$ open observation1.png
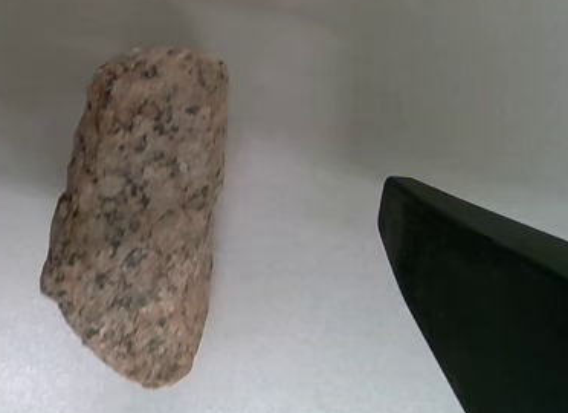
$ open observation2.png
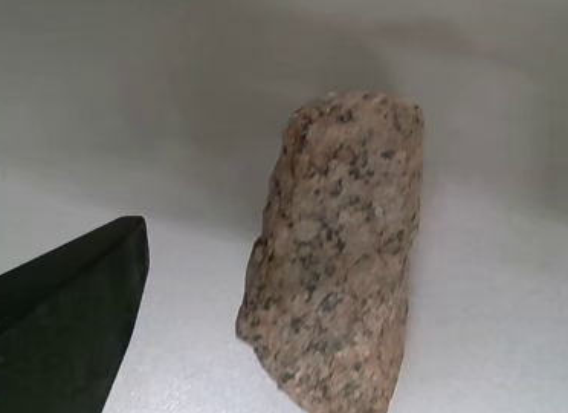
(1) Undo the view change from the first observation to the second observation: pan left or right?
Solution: right
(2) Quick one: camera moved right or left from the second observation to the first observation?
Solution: right
